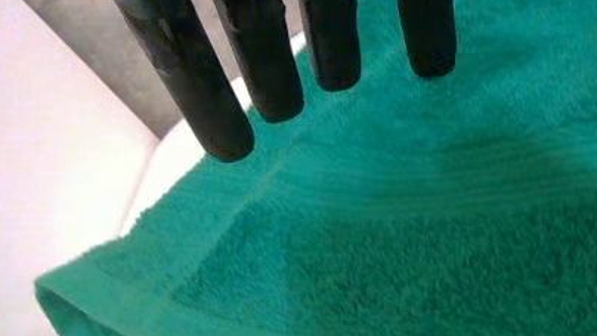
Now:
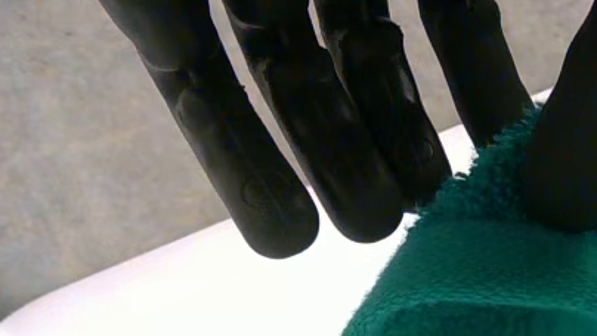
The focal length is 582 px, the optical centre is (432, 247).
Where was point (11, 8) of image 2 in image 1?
out of view
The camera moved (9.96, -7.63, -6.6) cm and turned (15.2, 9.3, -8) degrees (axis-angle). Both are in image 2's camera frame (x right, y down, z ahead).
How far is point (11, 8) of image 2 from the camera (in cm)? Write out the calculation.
Same point in image 1: out of view, so can't triangulate
Depth by eye ≈ 51.6 cm
